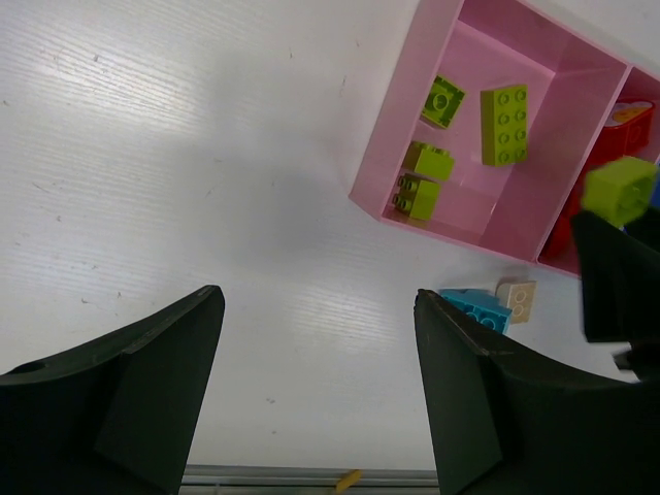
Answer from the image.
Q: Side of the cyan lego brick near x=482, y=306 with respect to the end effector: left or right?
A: right
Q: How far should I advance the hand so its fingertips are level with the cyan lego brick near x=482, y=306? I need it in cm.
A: 12.0
